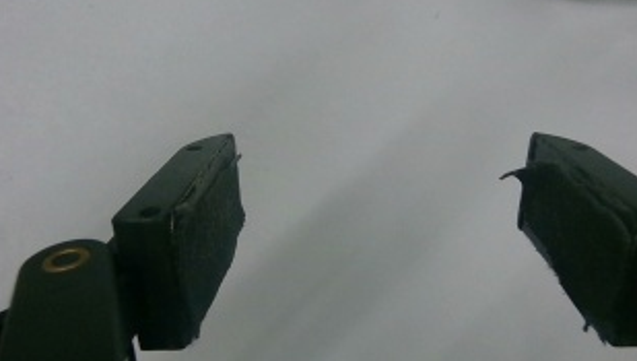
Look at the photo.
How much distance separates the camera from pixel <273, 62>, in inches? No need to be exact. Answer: 7 in
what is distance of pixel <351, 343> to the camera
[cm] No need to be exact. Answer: 16 cm
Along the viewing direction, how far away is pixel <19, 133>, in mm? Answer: 173 mm
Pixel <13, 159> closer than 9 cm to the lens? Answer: no
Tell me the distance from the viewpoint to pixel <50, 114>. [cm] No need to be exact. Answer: 18 cm
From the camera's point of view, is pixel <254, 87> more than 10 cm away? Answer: yes
